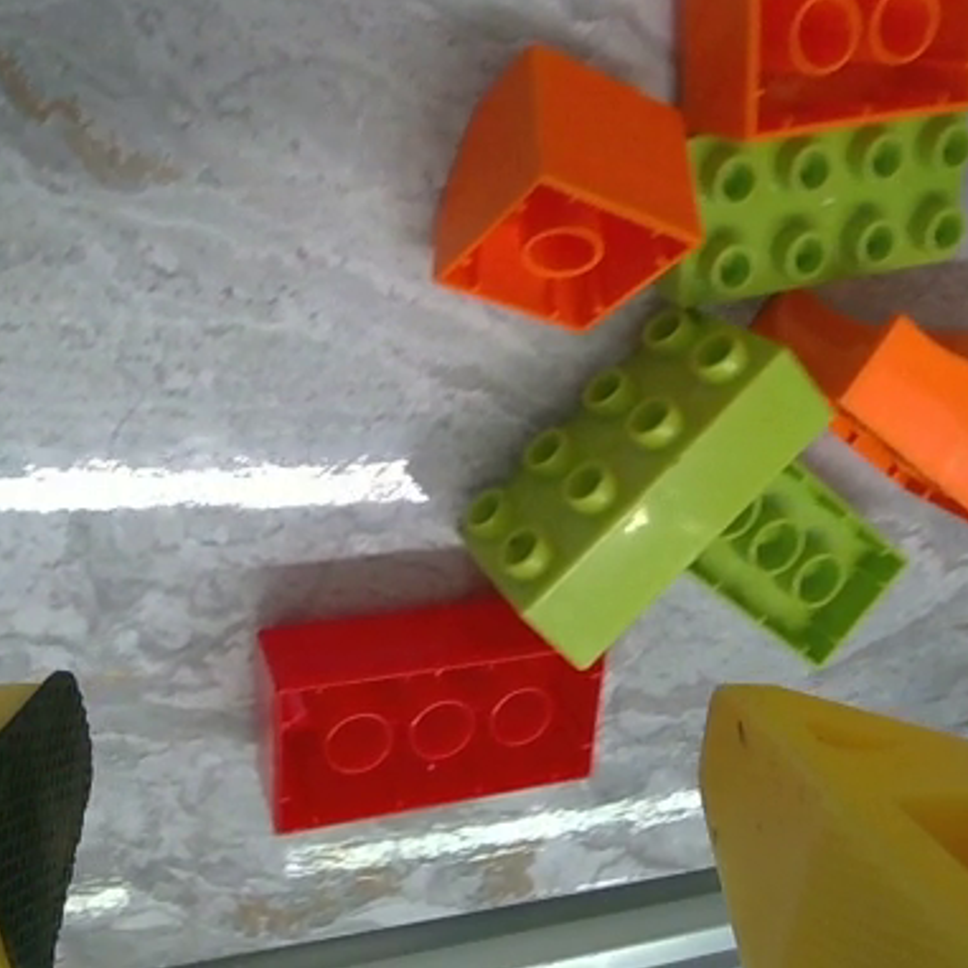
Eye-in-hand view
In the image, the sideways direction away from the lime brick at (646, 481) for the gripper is left.
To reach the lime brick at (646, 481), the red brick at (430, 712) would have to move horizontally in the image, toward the right.
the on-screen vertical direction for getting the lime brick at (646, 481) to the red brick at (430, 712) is down
